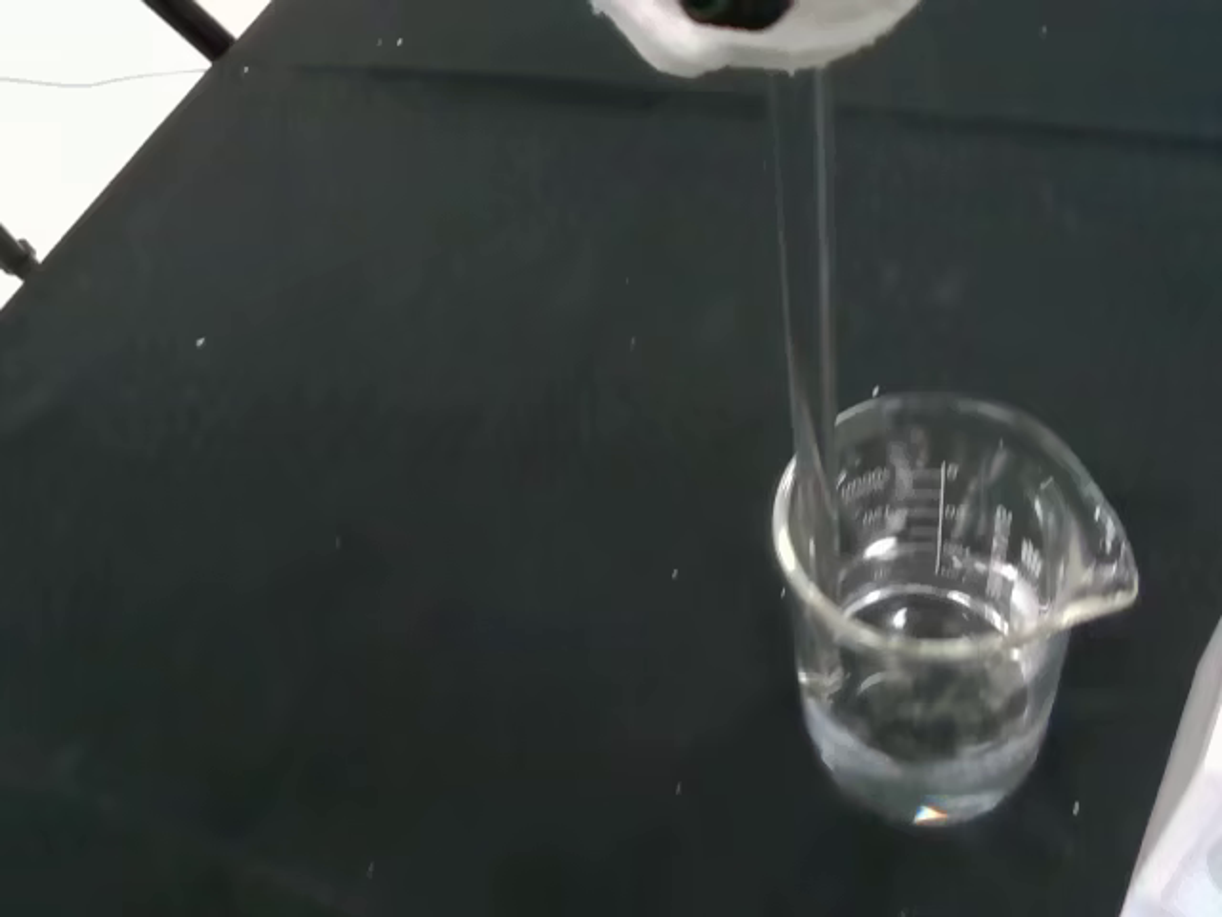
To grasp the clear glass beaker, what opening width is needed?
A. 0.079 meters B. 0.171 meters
A.

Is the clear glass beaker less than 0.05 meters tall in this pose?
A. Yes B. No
B.

